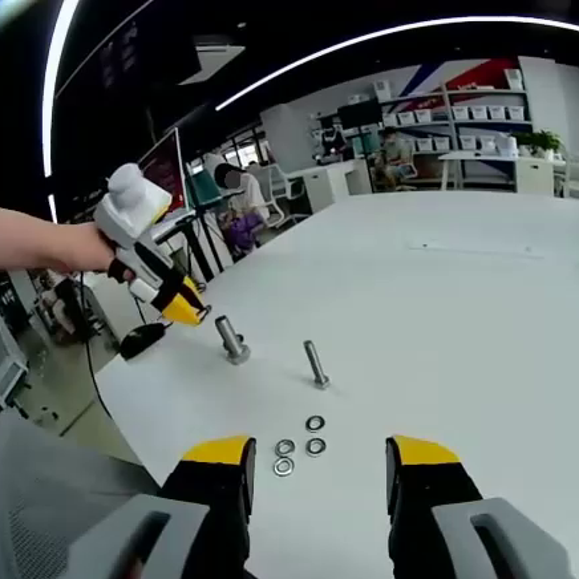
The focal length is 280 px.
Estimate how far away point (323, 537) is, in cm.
16.4
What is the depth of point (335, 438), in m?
0.24
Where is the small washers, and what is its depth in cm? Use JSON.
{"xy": [284, 448], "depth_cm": 24.6}
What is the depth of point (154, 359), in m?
0.45
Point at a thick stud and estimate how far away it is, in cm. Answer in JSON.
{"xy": [230, 339], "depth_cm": 36.3}
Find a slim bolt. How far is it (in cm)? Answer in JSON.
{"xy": [315, 364], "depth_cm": 28.6}
